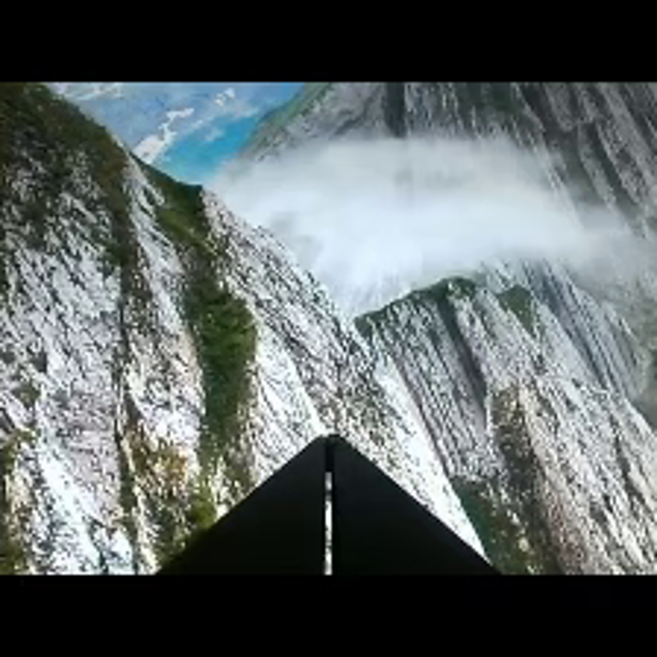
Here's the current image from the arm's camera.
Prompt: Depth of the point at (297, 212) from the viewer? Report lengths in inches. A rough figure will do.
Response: 22 in

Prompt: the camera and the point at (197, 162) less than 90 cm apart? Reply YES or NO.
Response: YES

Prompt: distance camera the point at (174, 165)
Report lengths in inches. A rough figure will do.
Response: 23 in

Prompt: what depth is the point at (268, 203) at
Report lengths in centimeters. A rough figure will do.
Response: 57 cm

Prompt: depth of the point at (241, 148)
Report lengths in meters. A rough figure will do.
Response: 0.58 m

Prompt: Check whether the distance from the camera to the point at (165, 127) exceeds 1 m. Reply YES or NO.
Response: NO

